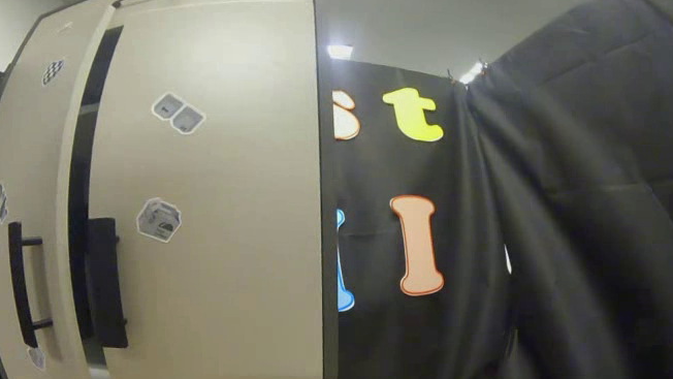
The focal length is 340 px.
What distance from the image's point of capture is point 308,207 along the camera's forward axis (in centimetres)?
31.8

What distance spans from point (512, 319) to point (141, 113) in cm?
103.7

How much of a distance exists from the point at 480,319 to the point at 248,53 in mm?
930

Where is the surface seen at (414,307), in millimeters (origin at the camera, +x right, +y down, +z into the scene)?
(216, 348, 812)

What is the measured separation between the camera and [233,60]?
315 millimetres

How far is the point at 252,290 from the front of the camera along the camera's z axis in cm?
28.6

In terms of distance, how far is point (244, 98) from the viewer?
31.2cm

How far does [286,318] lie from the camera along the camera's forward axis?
293mm

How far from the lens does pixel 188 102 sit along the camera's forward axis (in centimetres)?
29.1

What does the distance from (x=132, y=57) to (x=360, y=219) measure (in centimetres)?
68.1

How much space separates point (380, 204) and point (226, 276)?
2.107 ft

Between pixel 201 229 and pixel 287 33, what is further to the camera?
pixel 287 33

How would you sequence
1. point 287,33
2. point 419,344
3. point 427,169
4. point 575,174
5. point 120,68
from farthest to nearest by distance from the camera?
1. point 427,169
2. point 419,344
3. point 575,174
4. point 287,33
5. point 120,68

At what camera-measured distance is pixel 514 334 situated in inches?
31.25

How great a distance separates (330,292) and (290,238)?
0.075m

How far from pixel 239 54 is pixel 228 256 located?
24.1cm

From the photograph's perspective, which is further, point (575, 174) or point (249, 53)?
point (575, 174)

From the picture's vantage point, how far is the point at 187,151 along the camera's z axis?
0.934 feet

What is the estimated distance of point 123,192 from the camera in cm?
25.8

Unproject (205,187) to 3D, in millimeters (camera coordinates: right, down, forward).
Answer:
(-119, -6, 286)

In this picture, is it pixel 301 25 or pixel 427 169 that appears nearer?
pixel 301 25

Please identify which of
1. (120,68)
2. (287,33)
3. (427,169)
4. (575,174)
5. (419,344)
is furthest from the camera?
(427,169)

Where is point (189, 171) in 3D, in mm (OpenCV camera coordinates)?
(-133, -23, 282)
